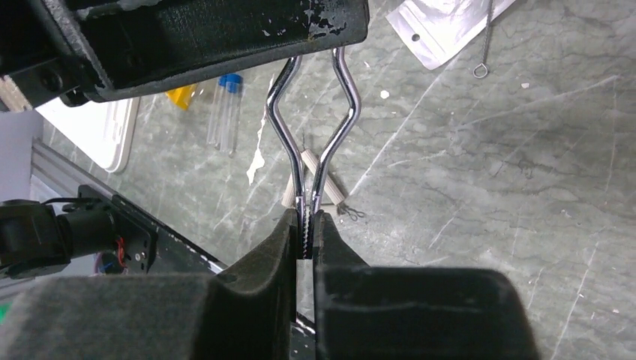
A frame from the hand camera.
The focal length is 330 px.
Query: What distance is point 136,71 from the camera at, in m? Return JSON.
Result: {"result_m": 0.10}
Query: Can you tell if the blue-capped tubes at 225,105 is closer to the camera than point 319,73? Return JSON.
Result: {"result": false}
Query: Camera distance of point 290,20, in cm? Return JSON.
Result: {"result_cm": 10}
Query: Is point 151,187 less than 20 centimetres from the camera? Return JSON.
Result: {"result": false}
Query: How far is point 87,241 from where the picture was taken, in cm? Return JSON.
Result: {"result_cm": 43}
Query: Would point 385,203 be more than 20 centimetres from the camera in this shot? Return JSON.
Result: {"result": true}
